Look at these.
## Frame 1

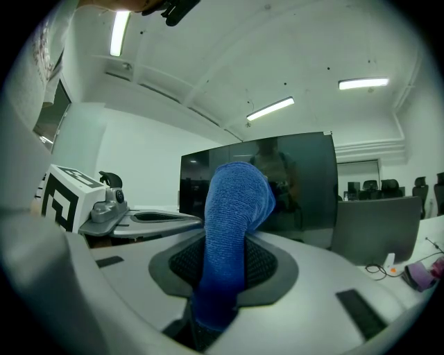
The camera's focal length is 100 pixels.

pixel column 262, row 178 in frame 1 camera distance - 110mm.
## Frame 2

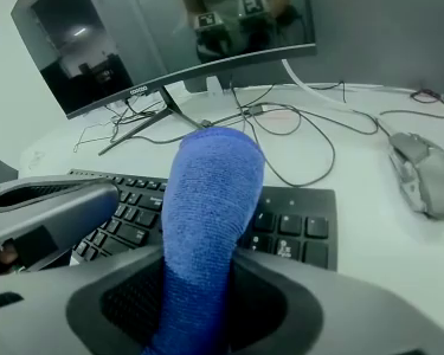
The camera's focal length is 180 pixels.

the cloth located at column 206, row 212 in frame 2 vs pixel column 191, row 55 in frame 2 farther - Pixel column 191, row 55 in frame 2.
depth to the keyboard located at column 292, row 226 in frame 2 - 126mm.
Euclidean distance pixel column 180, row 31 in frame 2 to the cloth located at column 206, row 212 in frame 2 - 271mm.
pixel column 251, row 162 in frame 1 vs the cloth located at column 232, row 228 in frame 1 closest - The cloth located at column 232, row 228 in frame 1.
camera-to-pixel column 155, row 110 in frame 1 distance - 2074mm.
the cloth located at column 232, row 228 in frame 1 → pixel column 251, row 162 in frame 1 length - 272mm.
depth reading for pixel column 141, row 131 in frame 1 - 1860mm.
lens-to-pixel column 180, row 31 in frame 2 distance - 212mm.
